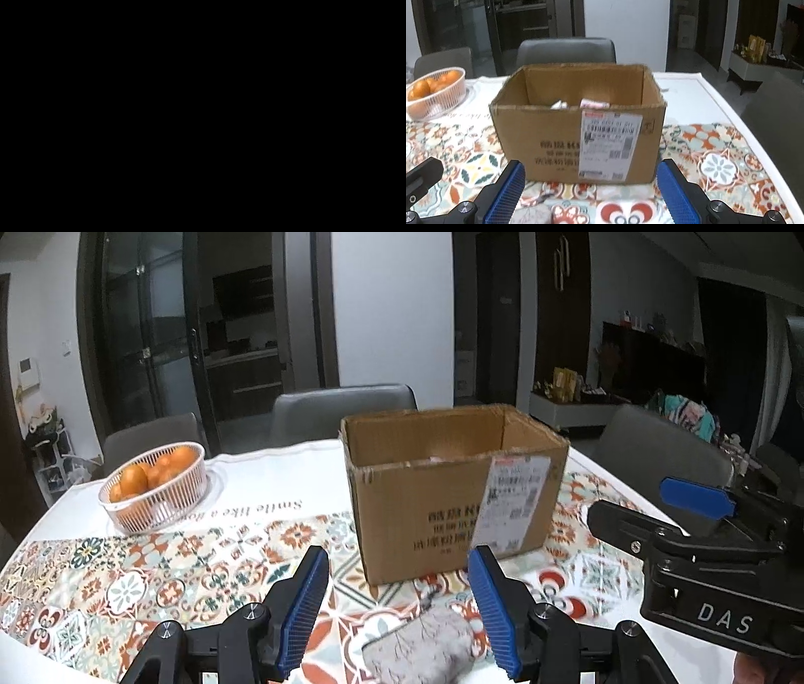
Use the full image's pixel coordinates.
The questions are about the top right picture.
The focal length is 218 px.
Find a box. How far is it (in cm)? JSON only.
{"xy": [580, 128], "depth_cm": 27.3}
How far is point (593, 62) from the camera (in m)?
0.737
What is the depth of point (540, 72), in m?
0.392
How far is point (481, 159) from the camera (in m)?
0.391
